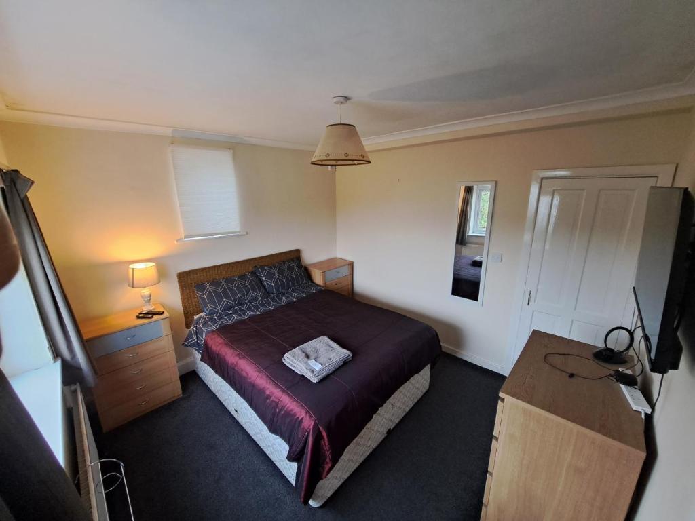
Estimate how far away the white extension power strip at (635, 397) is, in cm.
135.9
